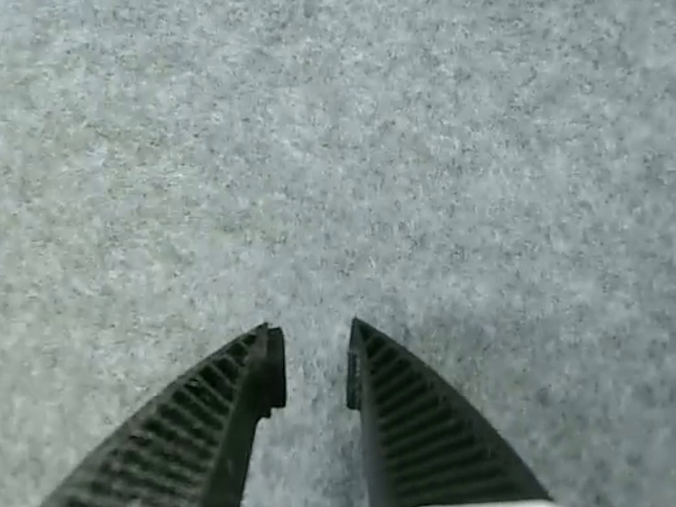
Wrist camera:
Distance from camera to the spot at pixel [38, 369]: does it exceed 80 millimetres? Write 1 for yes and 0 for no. 1
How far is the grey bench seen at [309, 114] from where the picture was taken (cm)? 17.8 centimetres
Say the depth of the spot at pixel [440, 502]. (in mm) 84 millimetres
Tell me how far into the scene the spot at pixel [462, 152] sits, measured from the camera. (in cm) 17.0 centimetres
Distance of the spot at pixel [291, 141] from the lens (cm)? 17.6 centimetres
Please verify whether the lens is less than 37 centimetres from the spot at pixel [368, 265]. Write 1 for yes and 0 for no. 1
